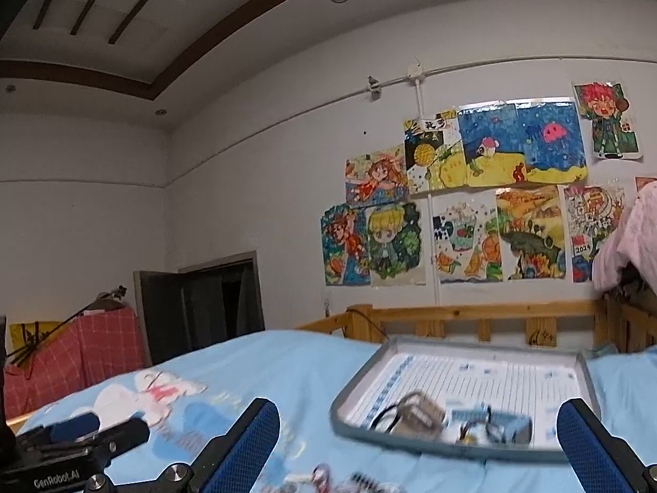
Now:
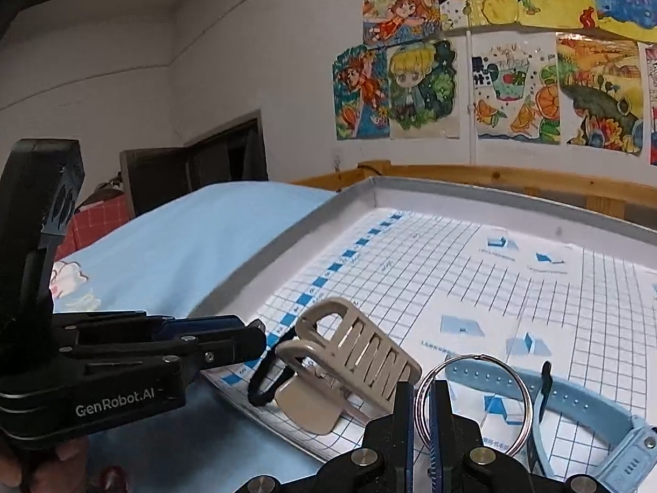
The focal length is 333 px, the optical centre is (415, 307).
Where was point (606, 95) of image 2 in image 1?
[535, 236]
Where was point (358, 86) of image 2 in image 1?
[343, 240]
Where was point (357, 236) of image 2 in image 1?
[394, 369]
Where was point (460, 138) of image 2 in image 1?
[426, 284]
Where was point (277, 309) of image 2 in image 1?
[366, 405]
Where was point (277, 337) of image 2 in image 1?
[372, 415]
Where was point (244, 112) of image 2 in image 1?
[240, 251]
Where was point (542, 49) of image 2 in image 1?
[485, 205]
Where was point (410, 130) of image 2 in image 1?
[387, 279]
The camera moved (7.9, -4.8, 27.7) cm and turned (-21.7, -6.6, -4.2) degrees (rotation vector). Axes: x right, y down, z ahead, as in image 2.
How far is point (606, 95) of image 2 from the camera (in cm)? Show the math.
In image 1: (535, 236)
Lens distortion: too large to triangulate
Depth by eye ≈ 67.5 cm
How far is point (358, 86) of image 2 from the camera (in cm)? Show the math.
In image 1: (343, 240)
Lens distortion: too large to triangulate
Depth by eye ≈ 99.5 cm
